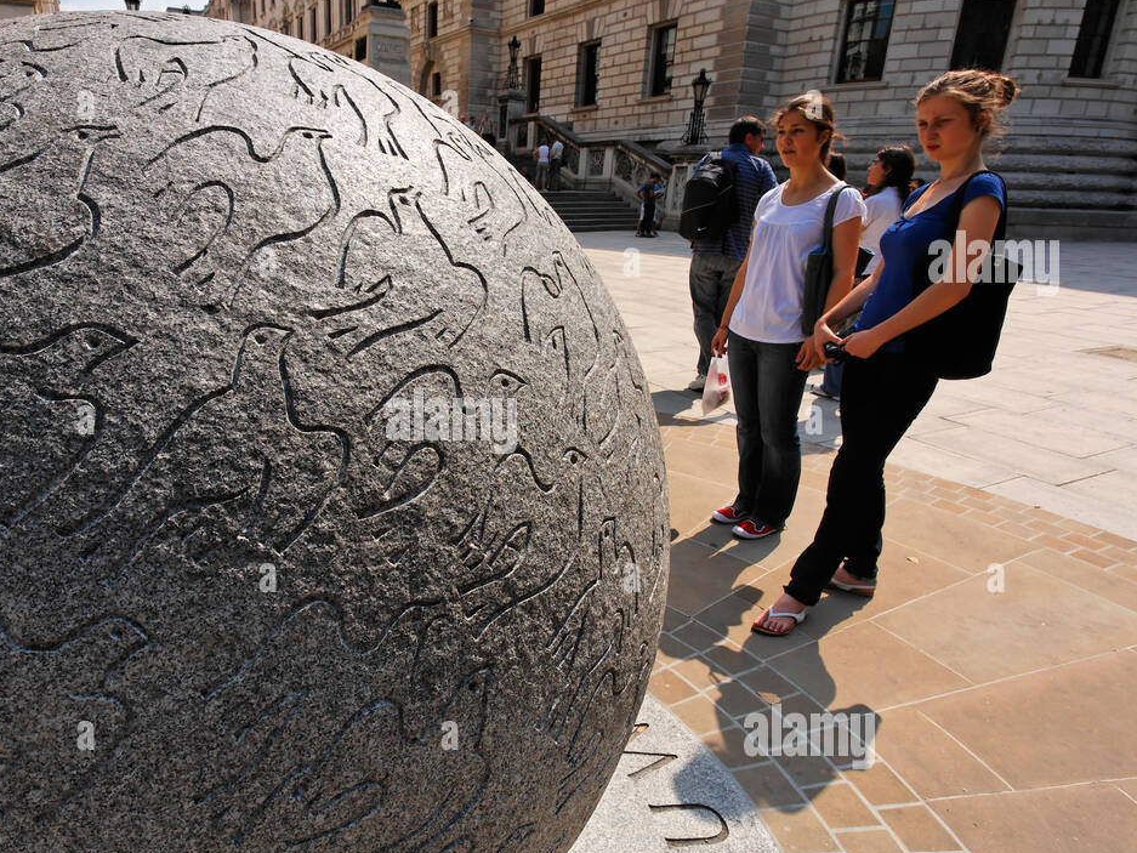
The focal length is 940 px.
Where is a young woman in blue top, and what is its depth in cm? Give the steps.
Pixel: (886, 329)
Endpoints: (786, 632), (981, 69)
Size in pixels = √((981 − 786)² + (632 − 69)²) = 596 px
Actual size ≈ 181.8 cm
Depth = focal length × actual size ÷ size in pixels = 940 × 181.8 ÷ 596 = 286.7 cm
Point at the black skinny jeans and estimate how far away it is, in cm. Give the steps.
Pixel: (862, 468)
Endpoints: (814, 603), (897, 352)
Size in pixels = √((897 − 814)² + (603 − 352)²) = 264 px
Actual size ≈ 86.2 cm
Depth = focal length × actual size ÷ size in pixels = 940 × 86.2 ÷ 264 = 306.9 cm
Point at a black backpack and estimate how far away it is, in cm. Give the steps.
Pixel: (970, 317)
Endpoints: (947, 379), (1001, 176)
Size in pixels = √((1001 − 947)² + (379 − 176)²) = 210 px
Actual size ≈ 60.8 cm
Depth = focal length × actual size ÷ size in pixels = 940 × 60.8 ÷ 210 = 272.2 cm
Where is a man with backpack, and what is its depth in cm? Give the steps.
Pixel: (721, 227)
Endpoints: (689, 387), (744, 117)
Size in pixels = √((744 − 689)² + (387 − 117)²) = 276 px
Actual size ≈ 144.3 cm
Depth = focal length × actual size ÷ size in pixels = 940 × 144.3 ÷ 276 = 491.5 cm
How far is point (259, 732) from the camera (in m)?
1.42
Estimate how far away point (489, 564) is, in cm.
155.6
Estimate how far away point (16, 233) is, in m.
1.43
